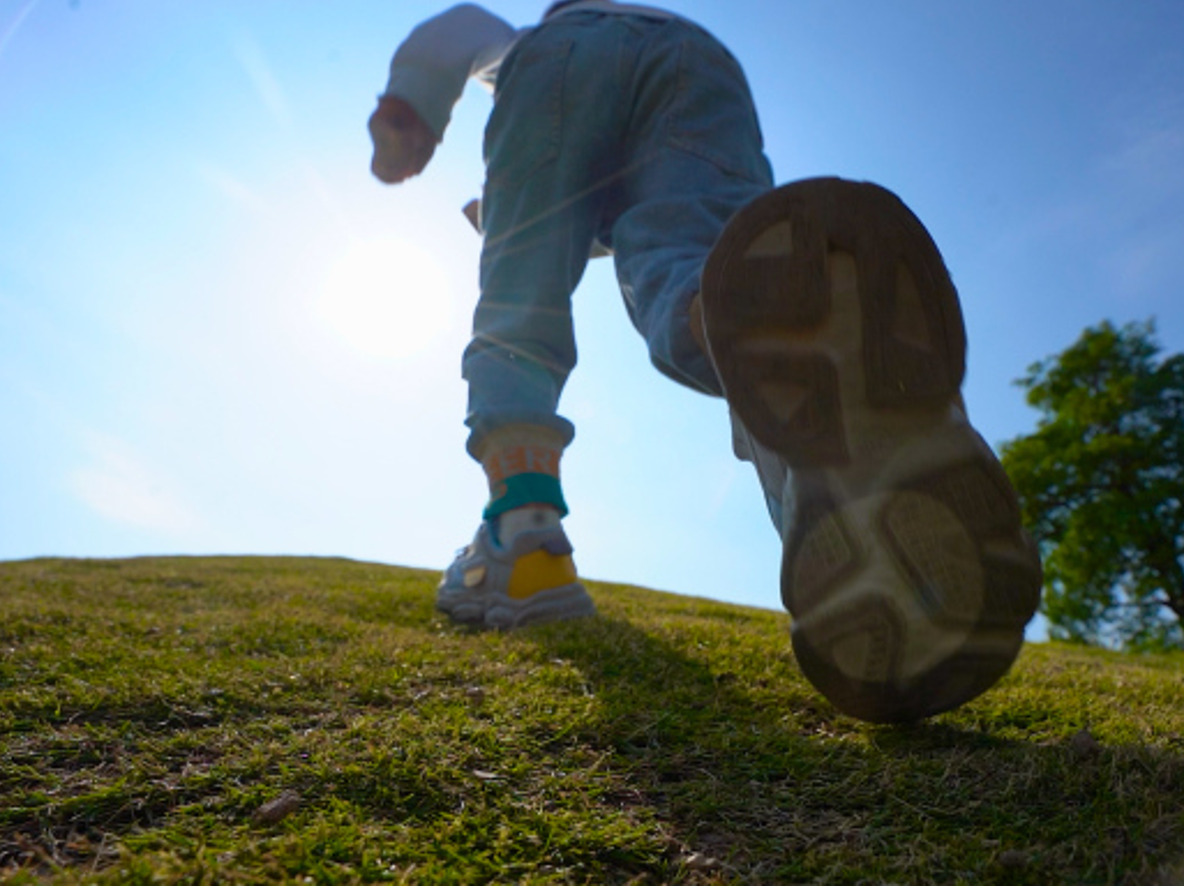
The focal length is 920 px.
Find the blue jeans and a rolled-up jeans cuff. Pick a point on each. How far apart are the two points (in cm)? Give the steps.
Blue jeans: at (610, 188), depth ≈ 108.0 cm
Rolled-up jeans cuff: at (511, 421), depth ≈ 105.4 cm
Offset across the image ≈ 29.8 cm
Depth offset = 108.0 - 105.4 = 2.6 cm
Total distance = √(offset across the image² + depth offset²) = √(29.8² + 2.6²) = 29.9 cm
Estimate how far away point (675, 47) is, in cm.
102.6
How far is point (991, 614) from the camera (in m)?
0.586
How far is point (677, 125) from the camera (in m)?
0.985
